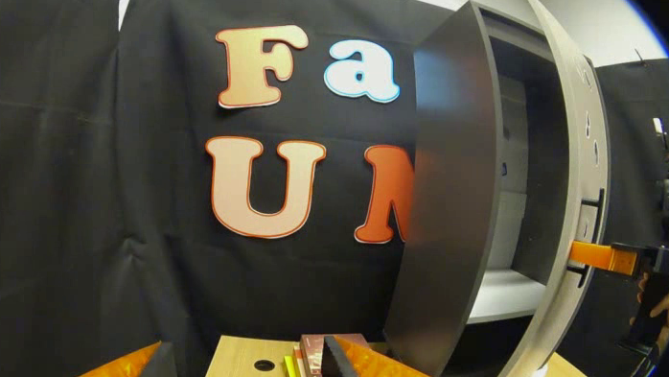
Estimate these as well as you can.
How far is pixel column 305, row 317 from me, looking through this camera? 903 millimetres
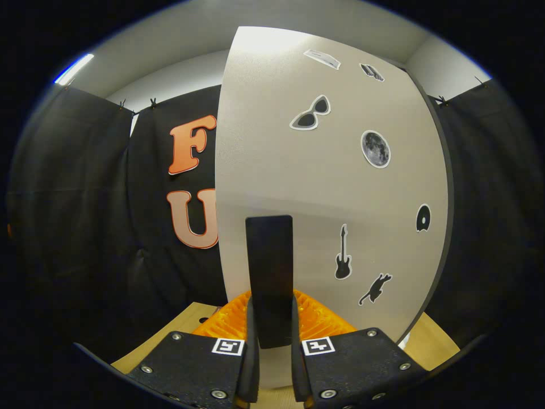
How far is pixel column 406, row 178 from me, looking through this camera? 183 millimetres
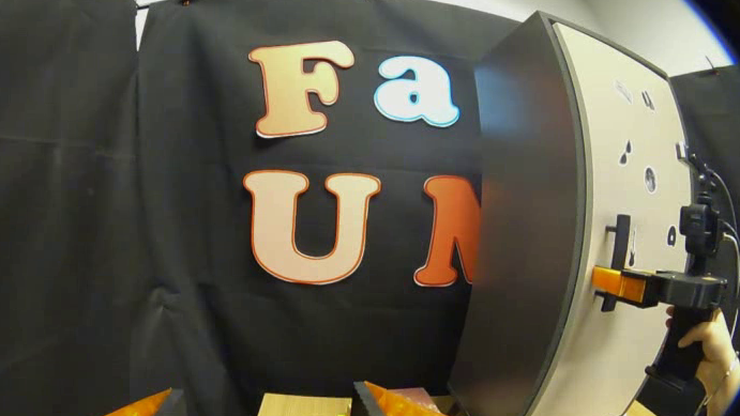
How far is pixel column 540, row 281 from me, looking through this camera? 503 millimetres
